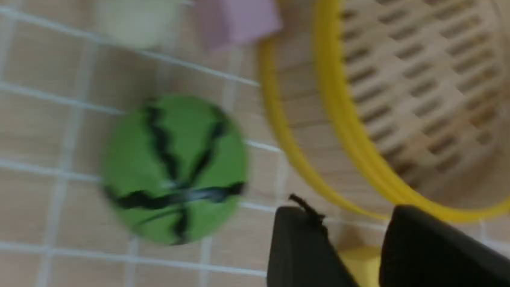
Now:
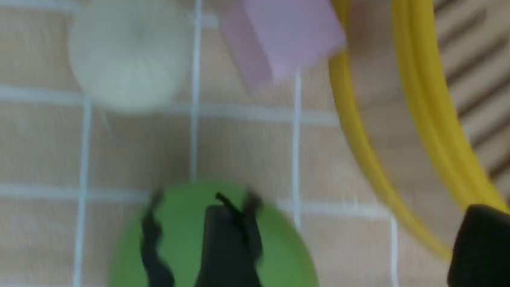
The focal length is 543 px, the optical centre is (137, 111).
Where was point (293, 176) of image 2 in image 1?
hidden
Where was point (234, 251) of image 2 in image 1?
on the gripper
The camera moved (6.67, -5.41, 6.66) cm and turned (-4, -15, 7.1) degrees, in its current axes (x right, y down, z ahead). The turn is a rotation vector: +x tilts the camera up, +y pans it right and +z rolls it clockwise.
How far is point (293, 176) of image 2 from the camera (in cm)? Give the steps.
Match in image 1: hidden, so can't triangulate
Estimated depth ≈ 24.5 cm
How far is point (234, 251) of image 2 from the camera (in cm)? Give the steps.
Match in image 1: it moves with the camera, so can't triangulate
Estimated depth ≈ 9.6 cm
